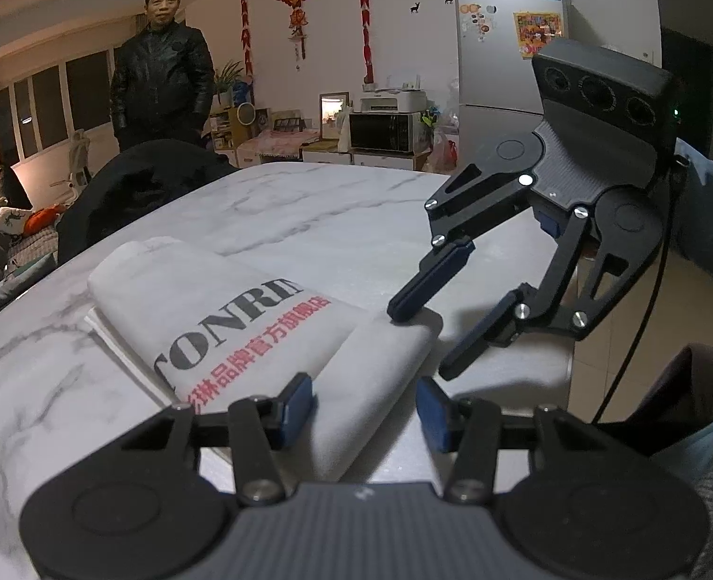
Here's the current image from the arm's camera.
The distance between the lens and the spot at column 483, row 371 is 0.19 metres.
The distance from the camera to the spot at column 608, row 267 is 0.14 metres.
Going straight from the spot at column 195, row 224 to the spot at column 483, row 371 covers 0.40 metres.
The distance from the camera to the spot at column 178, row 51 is 1.03 metres.
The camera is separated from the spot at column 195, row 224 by 0.43 metres.
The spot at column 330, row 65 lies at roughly 2.40 metres from the camera.
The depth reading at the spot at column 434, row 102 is 2.14 metres.
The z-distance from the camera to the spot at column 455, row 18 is 1.76 metres.
